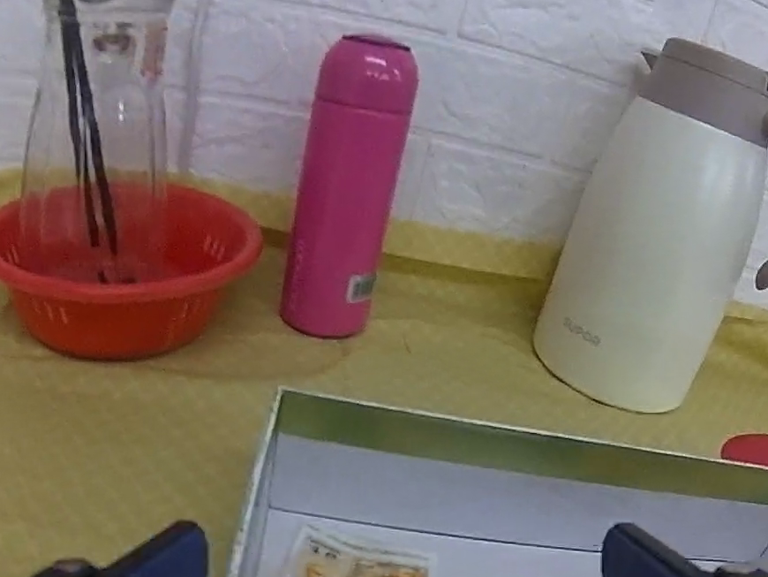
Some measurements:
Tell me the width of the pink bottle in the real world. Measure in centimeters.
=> 6 centimeters
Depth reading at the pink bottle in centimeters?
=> 36 centimeters
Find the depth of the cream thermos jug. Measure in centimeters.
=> 40 centimeters
